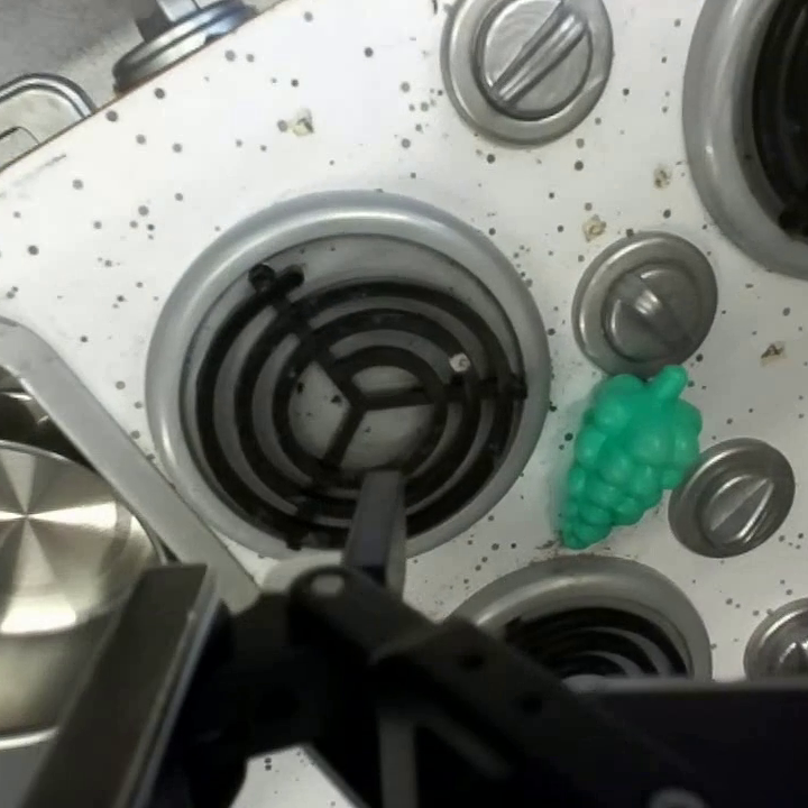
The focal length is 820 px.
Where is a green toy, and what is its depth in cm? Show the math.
Position in the image: (635, 450)
Opposite edges: (574, 445), (685, 471)
Size in the image = sqrt((685 - 574)**2 + (471 - 445)**2) = 114 px
Actual size ~ 4.1 cm
Depth = focal length * actual size / size in the image = 820 * 4.1 / 114 = 29.5 cm
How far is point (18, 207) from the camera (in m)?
0.249
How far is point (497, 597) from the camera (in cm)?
32.6
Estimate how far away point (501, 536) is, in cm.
32.7
